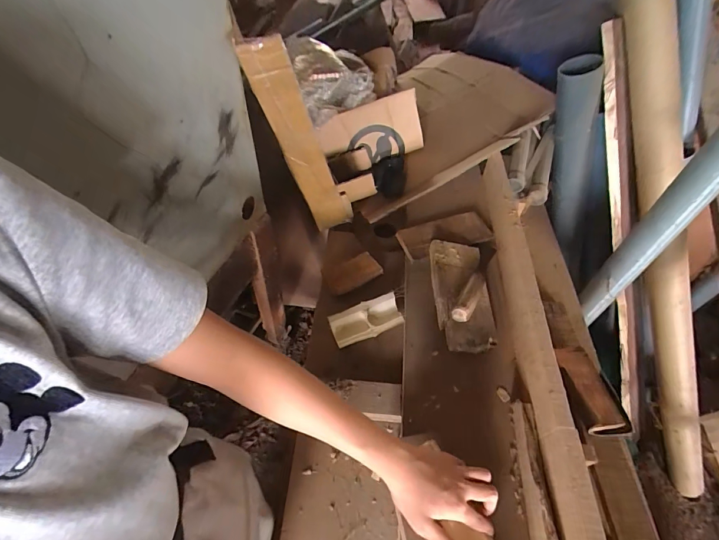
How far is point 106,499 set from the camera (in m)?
0.193

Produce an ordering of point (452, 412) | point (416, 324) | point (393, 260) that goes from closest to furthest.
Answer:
point (452, 412) → point (416, 324) → point (393, 260)

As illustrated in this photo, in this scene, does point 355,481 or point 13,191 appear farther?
point 355,481

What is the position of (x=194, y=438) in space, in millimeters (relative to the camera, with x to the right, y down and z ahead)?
(-166, 169, 355)

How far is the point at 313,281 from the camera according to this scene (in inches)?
50.43

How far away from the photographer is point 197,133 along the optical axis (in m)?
0.573

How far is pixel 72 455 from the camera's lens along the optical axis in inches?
7.33

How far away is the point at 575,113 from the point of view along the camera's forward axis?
81.2cm

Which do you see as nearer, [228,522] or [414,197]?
[228,522]

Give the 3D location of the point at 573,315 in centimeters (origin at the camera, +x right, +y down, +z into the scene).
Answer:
(45.4, 9.5, 74.8)

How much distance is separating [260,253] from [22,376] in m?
0.773

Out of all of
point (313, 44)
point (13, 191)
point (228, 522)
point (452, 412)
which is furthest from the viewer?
point (313, 44)

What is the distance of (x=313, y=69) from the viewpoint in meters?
1.048

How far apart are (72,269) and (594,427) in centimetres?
66.9

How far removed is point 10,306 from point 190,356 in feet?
0.439

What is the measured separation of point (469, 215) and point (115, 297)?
0.700 metres

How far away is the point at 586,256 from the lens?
102.4cm

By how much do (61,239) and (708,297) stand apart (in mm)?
1650

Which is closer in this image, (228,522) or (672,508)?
(228,522)

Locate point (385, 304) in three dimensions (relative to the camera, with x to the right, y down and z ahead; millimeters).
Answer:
(48, 64, 650)

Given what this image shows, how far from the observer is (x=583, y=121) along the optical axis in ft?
2.706

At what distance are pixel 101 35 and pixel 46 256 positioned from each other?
1.223ft

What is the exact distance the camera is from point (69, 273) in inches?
7.19
